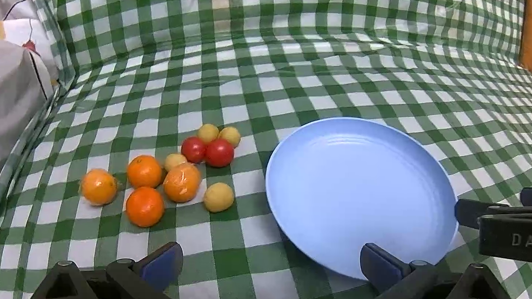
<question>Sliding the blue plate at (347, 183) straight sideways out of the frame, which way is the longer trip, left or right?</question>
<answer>left</answer>
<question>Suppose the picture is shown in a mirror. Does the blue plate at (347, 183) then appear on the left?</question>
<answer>yes</answer>
